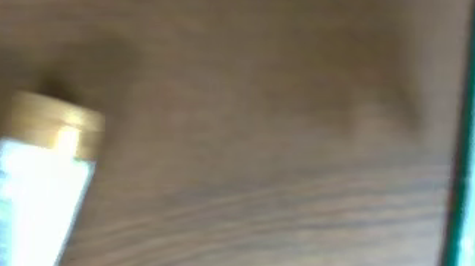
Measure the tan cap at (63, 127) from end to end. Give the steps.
Actual size ≈ 4.6 cm
Edges: (11, 111), (99, 139)
Apparent size = √((99 − 11)² + (139 − 111)²) = 92 px
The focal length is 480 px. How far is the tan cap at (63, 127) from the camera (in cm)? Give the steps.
Distance from the camera = focal length × actual size / apparent size = 480 × 4.6 / 92 = 24.0 cm
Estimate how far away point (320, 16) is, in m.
0.313
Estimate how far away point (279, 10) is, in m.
0.307
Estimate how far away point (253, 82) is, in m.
0.306
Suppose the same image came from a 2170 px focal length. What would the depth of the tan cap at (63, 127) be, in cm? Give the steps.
Distance from the camera = focal length × actual size / apparent size = 2170 × 4.6 / 92 = 108.5 cm
